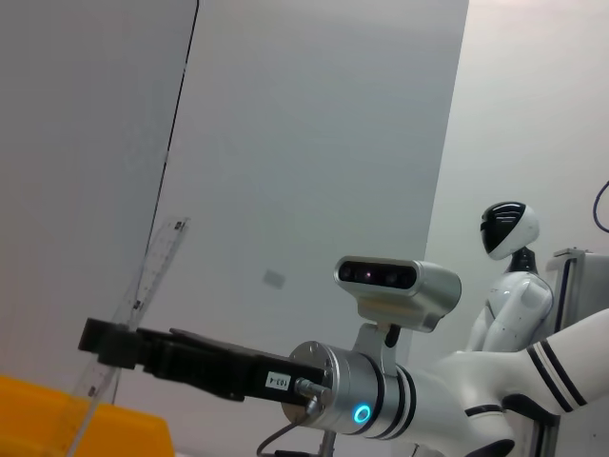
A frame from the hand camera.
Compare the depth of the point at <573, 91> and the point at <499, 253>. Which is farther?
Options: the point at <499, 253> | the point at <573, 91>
the point at <573, 91>
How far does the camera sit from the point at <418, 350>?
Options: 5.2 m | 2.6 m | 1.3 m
2.6 m
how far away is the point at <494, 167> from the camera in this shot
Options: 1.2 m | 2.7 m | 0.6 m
2.7 m
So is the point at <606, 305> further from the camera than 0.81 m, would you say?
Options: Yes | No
Yes
